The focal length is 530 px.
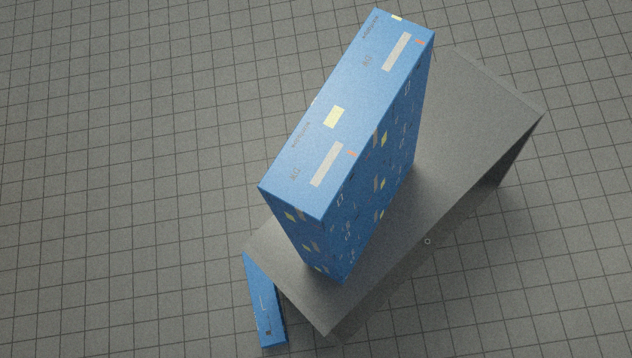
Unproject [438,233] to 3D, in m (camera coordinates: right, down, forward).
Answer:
(0.216, 0.096, 0.940)

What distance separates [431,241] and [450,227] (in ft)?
0.14

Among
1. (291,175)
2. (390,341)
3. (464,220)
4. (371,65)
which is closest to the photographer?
(291,175)

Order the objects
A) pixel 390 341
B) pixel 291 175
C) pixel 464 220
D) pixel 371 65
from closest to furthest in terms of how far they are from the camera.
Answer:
1. pixel 291 175
2. pixel 371 65
3. pixel 390 341
4. pixel 464 220

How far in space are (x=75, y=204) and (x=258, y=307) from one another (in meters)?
0.44

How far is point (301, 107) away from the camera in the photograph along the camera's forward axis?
42.10 inches

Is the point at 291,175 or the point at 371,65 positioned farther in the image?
the point at 371,65

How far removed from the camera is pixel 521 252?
0.92m

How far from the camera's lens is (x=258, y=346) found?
91.5 centimetres

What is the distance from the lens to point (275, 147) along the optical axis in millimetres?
1044

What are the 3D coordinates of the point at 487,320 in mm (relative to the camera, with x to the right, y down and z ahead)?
(287, 235, 890)

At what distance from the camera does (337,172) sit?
402 millimetres

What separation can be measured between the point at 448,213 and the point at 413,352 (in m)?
0.25

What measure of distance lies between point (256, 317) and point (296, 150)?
0.55 meters

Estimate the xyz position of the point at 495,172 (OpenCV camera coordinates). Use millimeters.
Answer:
(312, -11, 926)

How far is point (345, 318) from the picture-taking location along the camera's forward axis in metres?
0.91

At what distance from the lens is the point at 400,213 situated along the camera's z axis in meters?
0.68

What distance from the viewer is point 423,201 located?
680mm

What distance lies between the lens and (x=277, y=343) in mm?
880

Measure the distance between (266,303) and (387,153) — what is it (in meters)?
0.49

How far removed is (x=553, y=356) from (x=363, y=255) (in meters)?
0.42

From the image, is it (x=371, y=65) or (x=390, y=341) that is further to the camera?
(x=390, y=341)

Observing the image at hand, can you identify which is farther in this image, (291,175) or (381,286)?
(381,286)
